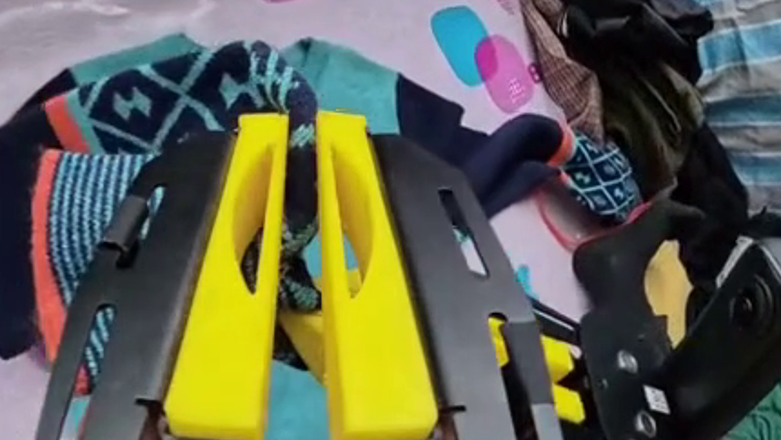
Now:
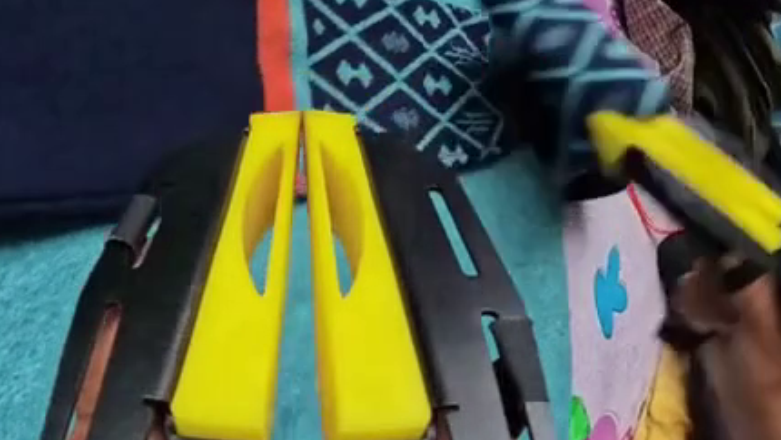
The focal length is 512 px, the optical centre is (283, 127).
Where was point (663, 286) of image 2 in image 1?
[580, 287]
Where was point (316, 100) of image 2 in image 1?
hidden
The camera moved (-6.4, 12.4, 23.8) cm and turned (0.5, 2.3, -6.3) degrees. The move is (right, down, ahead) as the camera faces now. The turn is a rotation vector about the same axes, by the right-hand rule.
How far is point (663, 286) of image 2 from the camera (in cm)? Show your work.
In image 1: (580, 287)
Lens distortion: too large to triangulate
Estimated depth ≈ 56.5 cm
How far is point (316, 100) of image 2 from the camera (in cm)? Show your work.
In image 1: hidden, so can't triangulate
Estimated depth ≈ 31.5 cm
